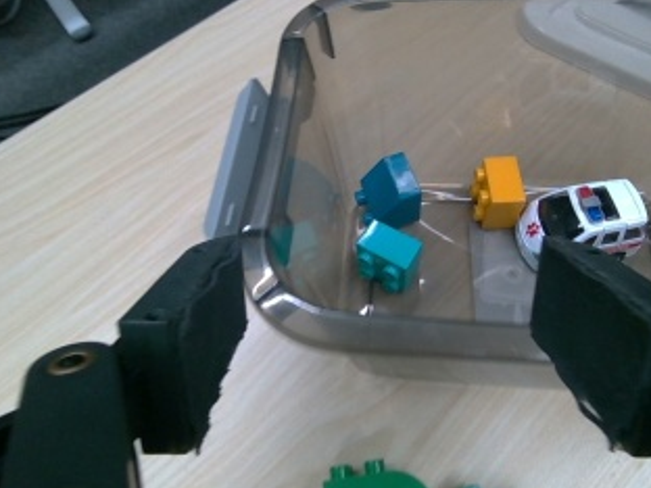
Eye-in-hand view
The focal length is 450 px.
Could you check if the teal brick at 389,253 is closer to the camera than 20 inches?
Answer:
Yep.
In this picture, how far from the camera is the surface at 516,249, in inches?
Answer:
About 10.5 inches.
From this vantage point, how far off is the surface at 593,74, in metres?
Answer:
About 0.327 metres.
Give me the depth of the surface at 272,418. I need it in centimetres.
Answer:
About 24.4 centimetres.
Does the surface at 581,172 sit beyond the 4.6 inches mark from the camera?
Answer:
Yep.
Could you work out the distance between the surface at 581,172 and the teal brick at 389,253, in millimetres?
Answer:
About 153 millimetres.
